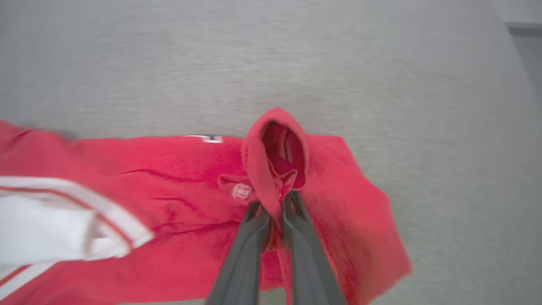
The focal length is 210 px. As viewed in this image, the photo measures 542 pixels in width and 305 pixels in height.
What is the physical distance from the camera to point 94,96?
0.185 meters

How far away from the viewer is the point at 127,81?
19.0 centimetres

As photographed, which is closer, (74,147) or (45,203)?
(45,203)

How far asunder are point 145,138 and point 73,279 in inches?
4.11

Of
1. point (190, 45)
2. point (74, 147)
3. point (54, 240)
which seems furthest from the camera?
point (190, 45)

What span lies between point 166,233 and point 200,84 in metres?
0.126

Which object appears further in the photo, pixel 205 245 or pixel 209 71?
pixel 209 71

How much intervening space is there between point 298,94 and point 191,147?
0.100 meters

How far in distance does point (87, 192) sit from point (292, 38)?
20.6cm

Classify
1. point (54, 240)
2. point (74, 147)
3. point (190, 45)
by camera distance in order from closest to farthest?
point (54, 240) < point (74, 147) < point (190, 45)

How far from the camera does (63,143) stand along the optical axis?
156mm

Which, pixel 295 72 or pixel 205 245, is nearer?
pixel 205 245

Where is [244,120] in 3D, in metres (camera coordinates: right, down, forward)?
(-0.022, -0.027, 0.178)

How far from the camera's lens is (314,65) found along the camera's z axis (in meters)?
0.191

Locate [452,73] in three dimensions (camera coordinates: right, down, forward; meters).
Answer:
(0.171, -0.073, 0.190)

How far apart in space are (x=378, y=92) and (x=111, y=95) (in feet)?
0.786

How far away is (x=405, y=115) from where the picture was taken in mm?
180

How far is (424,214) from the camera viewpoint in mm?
164

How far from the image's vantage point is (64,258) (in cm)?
11.9

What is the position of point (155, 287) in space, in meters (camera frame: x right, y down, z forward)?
(-0.075, 0.089, 0.135)

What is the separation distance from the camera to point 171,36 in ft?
0.655

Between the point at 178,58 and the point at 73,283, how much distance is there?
0.191 m

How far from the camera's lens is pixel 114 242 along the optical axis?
0.122 m
